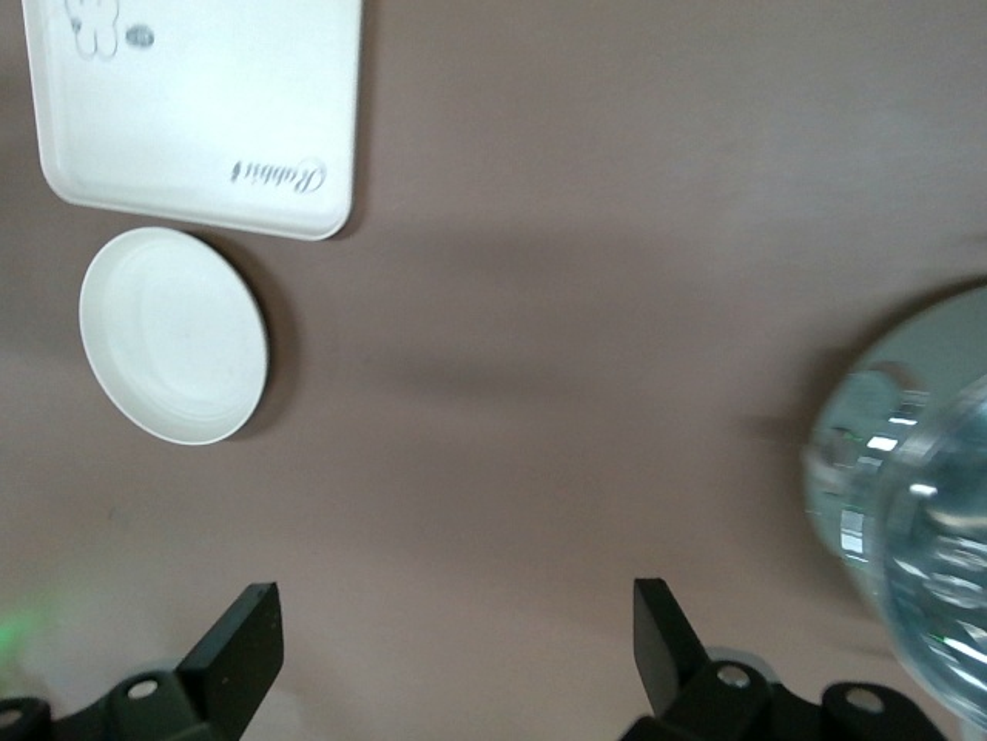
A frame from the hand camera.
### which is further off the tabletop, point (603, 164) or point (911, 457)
point (911, 457)

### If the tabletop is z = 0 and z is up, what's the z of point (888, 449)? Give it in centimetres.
9.9 cm

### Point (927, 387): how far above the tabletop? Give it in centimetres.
8.7 cm

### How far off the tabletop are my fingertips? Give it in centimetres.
31.1 cm

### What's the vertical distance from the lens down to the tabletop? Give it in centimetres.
44.4 cm

